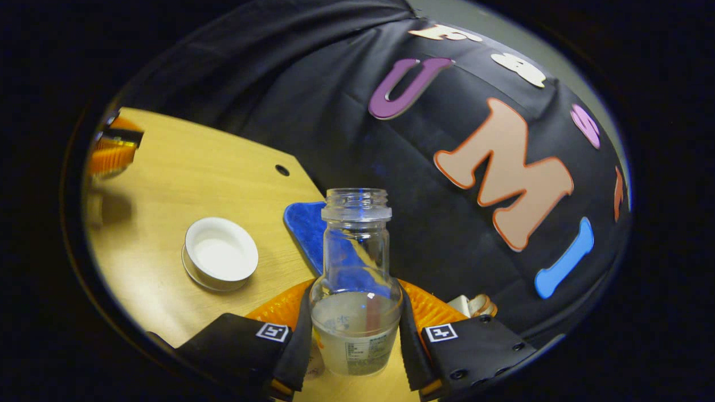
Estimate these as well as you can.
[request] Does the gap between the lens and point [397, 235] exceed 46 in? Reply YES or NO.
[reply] NO
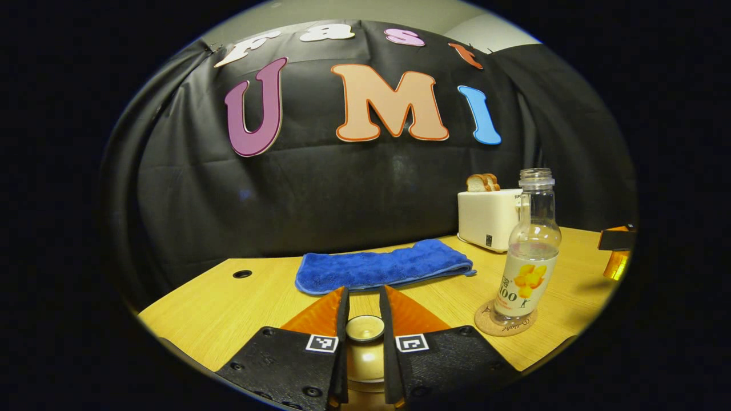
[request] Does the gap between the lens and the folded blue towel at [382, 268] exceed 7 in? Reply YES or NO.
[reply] YES
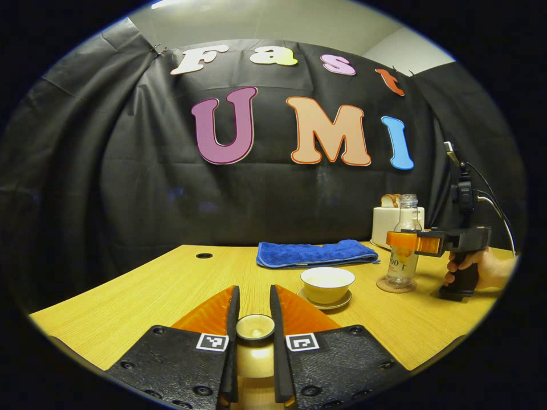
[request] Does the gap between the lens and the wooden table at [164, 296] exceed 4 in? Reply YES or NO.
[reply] YES
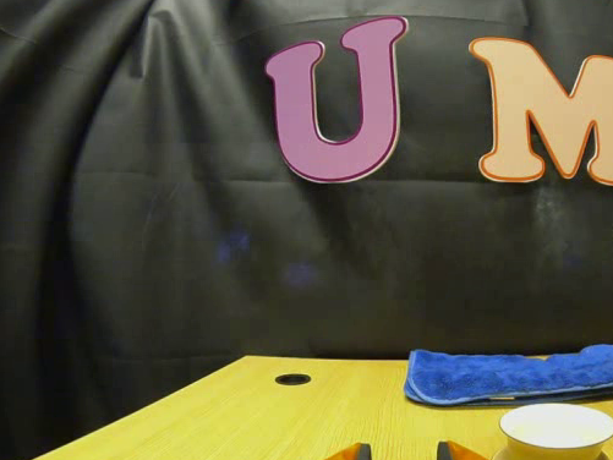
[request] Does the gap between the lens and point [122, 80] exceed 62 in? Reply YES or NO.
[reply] NO
